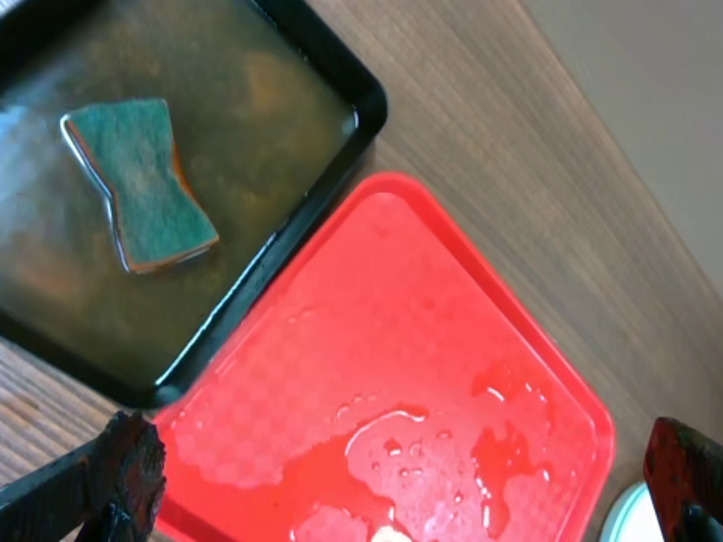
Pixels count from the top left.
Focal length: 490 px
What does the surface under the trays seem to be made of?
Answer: It seems to be made of wood, or something with a wood-grain finish.
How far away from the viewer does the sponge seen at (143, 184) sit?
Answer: 28.9 centimeters
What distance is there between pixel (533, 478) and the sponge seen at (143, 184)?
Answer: 41.8 centimeters
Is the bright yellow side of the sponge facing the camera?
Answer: No, the side of the sponge facing the camera is green.
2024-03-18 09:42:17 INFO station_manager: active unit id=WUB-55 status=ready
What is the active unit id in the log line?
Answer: The active unit id is WUB-55.
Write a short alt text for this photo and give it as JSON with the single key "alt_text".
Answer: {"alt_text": "A green scouring sponge in a dark tray beside a wet red tray, seen from above"}
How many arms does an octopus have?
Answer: An octopus has eight arms.
